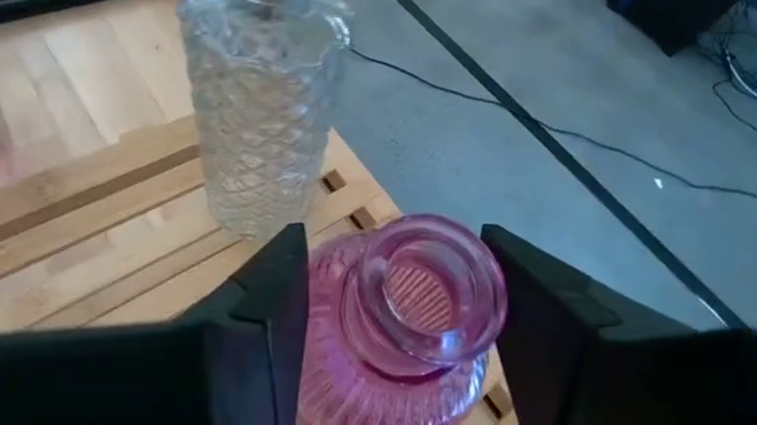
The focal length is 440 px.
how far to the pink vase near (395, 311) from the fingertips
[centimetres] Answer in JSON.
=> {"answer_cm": 2.7}
